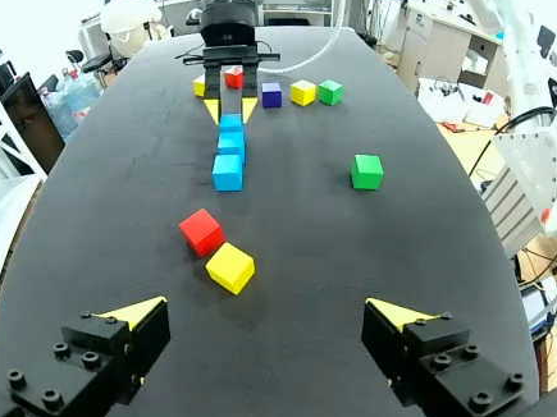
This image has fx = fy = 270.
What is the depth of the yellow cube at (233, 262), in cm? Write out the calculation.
Actual size ≈ 3.4 cm
Edges: (220, 283), (241, 251)
Size in pixels = √((241 - 220)² + (283 - 251)²) = 38 px
Distance = focal length × actual size / size in pixels = 270 × 3.4 / 38 = 24.2 cm
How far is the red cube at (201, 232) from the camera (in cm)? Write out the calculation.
Actual size ≈ 3.5 cm
Edges: (188, 242), (218, 222)
Size in pixels = √((218 - 188)² + (242 - 222)²) = 36 px
Distance = focal length × actual size / size in pixels = 270 × 3.5 / 36 = 26.2 cm
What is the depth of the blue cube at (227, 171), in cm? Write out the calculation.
Actual size ≈ 4.4 cm
Edges: (227, 154), (227, 191)
Size in pixels = 191 - 154 = 37 px
Distance = focal length × actual size / size in pixels = 270 × 4.4 / 37 = 32.1 cm
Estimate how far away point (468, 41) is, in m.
1.33
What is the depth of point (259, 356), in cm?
20.7
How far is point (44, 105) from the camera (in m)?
1.30
